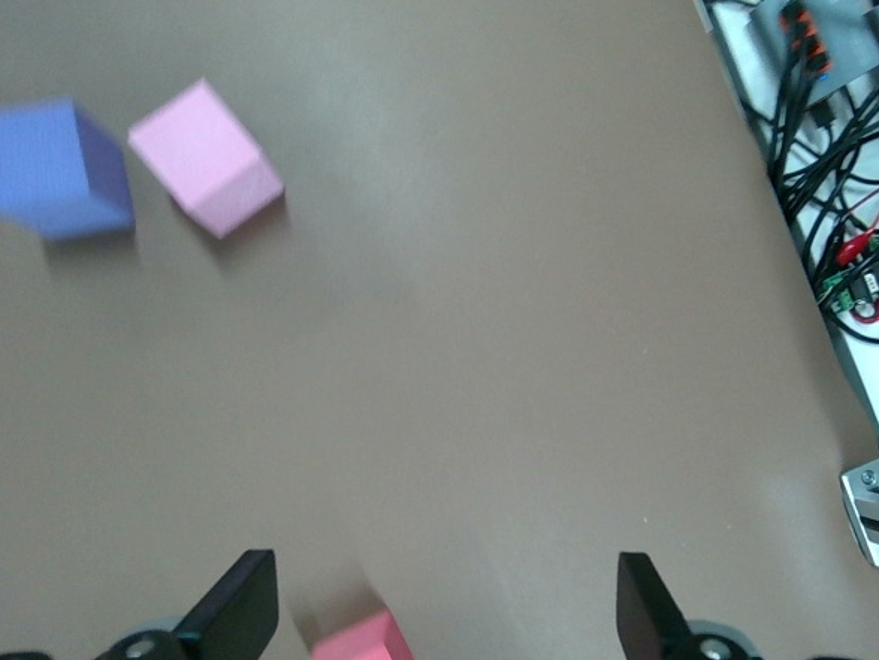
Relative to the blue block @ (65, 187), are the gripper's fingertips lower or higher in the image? Lower
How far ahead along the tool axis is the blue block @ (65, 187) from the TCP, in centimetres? Around 20.8 cm
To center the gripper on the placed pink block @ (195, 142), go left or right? Left
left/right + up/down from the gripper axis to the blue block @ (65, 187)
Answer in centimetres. Left: 25.1 cm, up: 15.6 cm
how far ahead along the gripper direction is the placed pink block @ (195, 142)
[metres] Around 0.222 m
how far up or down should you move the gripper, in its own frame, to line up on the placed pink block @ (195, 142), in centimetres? Up: 18.7 cm
